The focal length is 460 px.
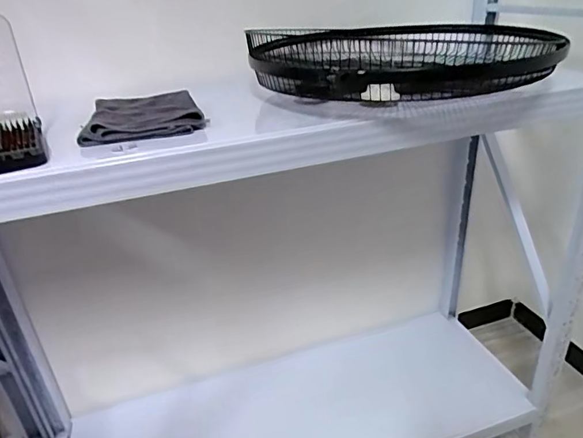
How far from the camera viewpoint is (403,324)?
1336 millimetres

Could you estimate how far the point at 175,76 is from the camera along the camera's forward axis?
3.329ft

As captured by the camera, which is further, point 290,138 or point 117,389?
point 117,389

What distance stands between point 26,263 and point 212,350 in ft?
1.665

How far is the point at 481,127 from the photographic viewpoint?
717 millimetres

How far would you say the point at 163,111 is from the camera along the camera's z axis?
660mm

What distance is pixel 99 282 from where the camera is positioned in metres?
1.097

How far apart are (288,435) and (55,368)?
0.626m

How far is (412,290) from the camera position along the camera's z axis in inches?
52.99

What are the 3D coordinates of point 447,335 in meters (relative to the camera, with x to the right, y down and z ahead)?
(0.445, 0.334, 1.316)

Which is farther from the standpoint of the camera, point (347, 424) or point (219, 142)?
point (347, 424)

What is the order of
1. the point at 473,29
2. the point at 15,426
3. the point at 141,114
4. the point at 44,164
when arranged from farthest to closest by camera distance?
the point at 15,426 > the point at 473,29 > the point at 141,114 > the point at 44,164

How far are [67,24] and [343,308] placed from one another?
0.959 m

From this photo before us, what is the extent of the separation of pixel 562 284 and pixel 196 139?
34.20 inches

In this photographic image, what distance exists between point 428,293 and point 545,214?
1.377 feet

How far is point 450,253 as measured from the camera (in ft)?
4.439

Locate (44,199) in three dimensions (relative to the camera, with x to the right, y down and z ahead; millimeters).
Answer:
(-293, -23, 544)

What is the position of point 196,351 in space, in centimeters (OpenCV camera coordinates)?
(-25.5, 35.8, 124.0)

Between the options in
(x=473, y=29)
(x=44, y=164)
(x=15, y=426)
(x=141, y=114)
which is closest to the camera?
(x=44, y=164)

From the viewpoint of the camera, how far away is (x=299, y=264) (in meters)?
1.212

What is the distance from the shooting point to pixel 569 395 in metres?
1.237

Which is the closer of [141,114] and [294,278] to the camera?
[141,114]

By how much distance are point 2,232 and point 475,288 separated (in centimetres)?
133.7
